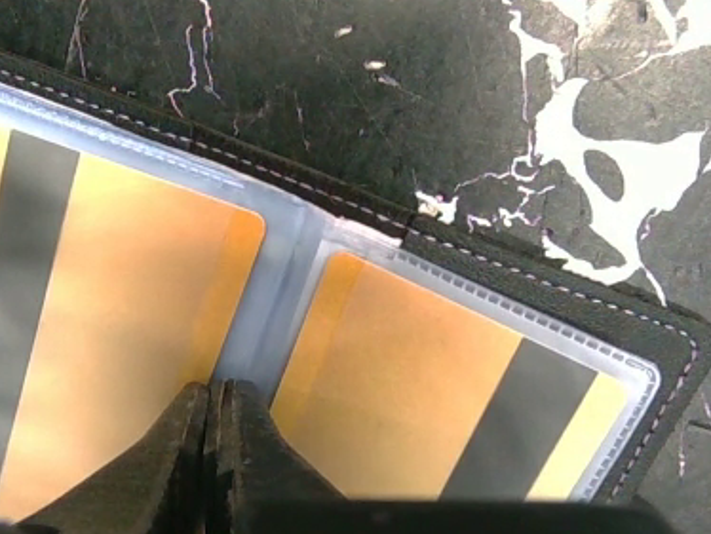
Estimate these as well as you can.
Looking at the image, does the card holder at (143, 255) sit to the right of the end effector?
No
